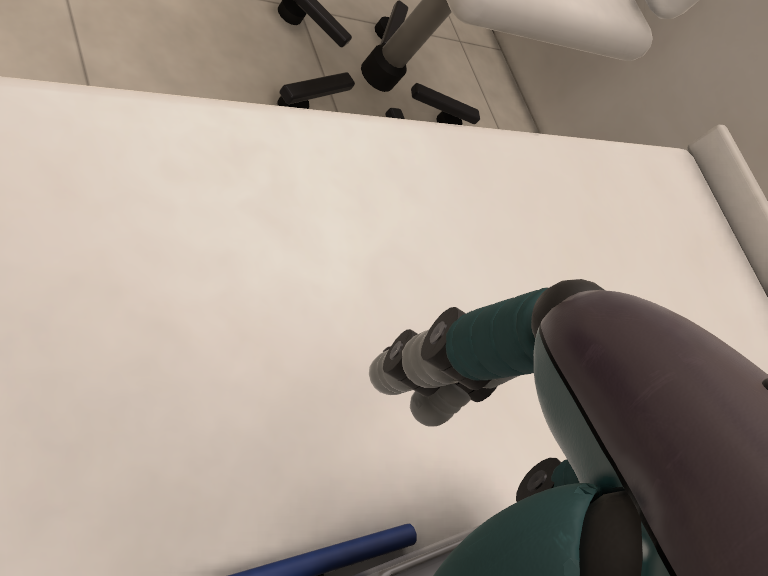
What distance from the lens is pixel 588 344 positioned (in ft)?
0.386

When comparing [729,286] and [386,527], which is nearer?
[386,527]

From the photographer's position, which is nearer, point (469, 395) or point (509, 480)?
point (469, 395)

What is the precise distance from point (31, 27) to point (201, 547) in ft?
4.656

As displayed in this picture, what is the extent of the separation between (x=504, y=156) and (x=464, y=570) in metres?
0.454

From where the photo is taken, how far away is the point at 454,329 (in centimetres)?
17.4

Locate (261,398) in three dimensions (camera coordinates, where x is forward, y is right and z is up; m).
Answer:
(0.330, -0.055, -0.050)

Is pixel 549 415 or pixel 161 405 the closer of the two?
pixel 549 415

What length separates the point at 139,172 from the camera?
34.7 cm

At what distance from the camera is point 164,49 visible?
1.581 meters

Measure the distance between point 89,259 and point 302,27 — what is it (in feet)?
5.582

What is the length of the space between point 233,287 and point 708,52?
6.136 ft

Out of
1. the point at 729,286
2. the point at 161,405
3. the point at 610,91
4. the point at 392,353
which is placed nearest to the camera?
the point at 392,353

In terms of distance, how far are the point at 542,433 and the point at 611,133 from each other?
1848 mm

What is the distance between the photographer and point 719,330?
1.944 feet

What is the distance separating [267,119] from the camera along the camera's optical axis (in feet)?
1.345

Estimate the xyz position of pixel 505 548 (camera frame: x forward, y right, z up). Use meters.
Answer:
(0.097, 0.016, -0.035)

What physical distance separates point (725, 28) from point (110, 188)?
6.209 ft

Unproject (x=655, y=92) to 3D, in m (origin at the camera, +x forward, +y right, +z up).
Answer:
(1.988, 0.741, 0.533)

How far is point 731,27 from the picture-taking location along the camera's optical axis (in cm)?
182.1

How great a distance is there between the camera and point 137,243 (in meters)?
0.329

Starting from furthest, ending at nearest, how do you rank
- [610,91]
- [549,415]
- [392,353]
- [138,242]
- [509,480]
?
1. [610,91]
2. [509,480]
3. [138,242]
4. [392,353]
5. [549,415]

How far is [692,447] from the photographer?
0.090m
